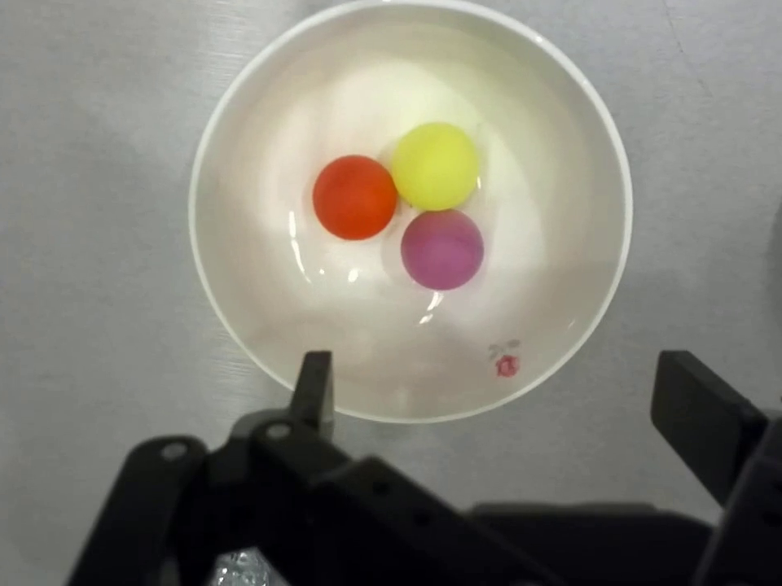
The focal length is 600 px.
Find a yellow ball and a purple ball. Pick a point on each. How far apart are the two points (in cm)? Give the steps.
Yellow ball: at (437, 166), depth ~ 25.5 cm
Purple ball: at (441, 251), depth ~ 26.6 cm
Offset in the image plane ~ 3.6 cm
Depth offset = 26.6 - 25.5 = 1.1 cm
Total distance = sqrt(offset in the image plane**2 + depth offset**2) = sqrt(3.6**2 + 1.1**2) = 3.8 cm
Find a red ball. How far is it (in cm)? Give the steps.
Location: (355, 197)
Edges: (312, 198), (397, 198)
Span in the image = 397 - 312 = 85 px
True span ~ 3.9 cm
Distance from the camera = focal length * true span / span in the image = 600 * 3.9 / 85 = 27.5 cm
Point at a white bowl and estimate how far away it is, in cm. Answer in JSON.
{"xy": [543, 203], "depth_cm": 27.6}
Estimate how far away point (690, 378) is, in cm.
14.1
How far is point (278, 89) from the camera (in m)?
0.24
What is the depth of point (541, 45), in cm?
20.5
